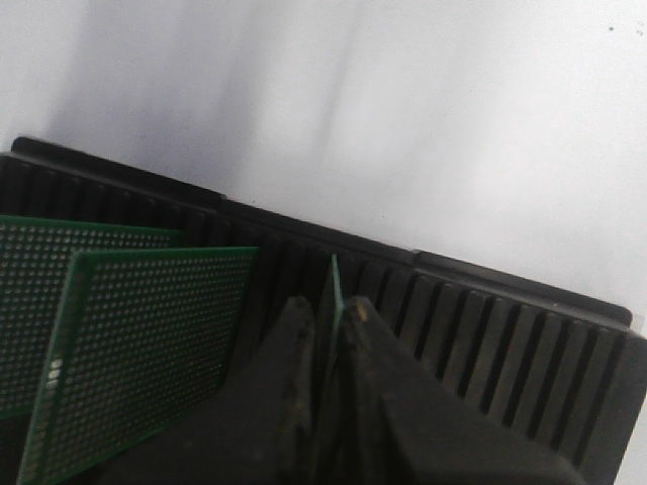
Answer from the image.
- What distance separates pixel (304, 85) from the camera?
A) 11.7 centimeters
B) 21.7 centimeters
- B
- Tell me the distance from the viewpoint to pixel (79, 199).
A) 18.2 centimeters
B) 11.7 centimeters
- A
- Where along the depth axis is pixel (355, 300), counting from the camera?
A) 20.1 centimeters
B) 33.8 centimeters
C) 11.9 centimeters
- C
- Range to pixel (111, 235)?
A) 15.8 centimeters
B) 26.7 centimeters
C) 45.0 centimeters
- A
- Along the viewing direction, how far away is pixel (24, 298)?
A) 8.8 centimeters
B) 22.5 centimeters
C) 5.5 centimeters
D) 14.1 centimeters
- D
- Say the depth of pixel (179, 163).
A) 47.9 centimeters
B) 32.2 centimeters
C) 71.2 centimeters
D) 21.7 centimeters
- D
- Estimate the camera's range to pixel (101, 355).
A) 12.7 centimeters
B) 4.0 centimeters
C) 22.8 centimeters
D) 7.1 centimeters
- A
